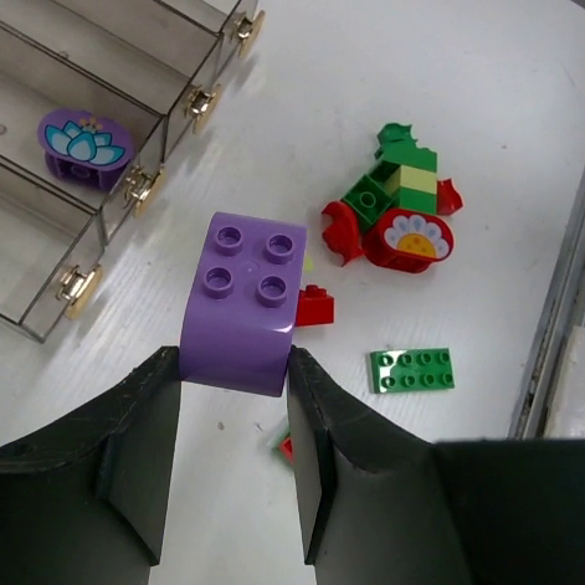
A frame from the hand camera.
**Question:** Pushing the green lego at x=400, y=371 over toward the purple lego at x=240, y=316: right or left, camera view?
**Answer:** left

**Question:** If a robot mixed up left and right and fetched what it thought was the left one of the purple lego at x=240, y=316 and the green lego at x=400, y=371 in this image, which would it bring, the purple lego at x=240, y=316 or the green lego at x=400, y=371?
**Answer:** the green lego

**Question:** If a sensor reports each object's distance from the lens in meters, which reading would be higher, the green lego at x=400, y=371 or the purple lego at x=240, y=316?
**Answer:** the green lego

